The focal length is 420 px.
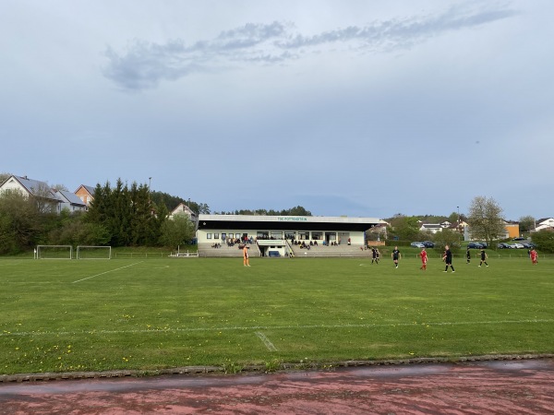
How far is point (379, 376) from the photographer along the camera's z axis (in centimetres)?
654

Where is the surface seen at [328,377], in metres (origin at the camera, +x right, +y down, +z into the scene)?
(0.79, 2.64, 6.45)

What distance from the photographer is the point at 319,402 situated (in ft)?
17.9

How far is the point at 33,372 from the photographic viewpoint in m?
6.51

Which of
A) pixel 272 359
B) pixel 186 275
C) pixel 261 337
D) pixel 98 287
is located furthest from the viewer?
pixel 186 275

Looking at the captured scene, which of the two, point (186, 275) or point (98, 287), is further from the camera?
point (186, 275)

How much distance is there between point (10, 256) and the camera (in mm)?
67312

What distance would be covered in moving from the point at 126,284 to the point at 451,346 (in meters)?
16.2

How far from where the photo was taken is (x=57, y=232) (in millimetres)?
77062

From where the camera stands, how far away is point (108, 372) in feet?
21.3

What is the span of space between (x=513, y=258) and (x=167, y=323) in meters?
66.2

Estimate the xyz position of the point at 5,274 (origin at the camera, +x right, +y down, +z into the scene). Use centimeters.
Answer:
(-1739, 428, 2661)

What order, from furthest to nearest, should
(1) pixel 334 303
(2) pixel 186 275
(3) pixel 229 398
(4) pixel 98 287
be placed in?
(2) pixel 186 275 > (4) pixel 98 287 > (1) pixel 334 303 > (3) pixel 229 398

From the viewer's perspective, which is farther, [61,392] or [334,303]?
[334,303]

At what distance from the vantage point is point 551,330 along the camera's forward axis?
9656 mm

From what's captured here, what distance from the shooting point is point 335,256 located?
2950 inches

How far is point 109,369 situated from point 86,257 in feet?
205

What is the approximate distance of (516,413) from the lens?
5.09 m

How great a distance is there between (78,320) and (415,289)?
13.7 m

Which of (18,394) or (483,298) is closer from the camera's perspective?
(18,394)

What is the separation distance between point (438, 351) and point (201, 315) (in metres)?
6.21

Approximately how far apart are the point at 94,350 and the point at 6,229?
249ft

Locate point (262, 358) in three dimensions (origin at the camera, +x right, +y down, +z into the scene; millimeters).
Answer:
(-250, 2641, 7277)
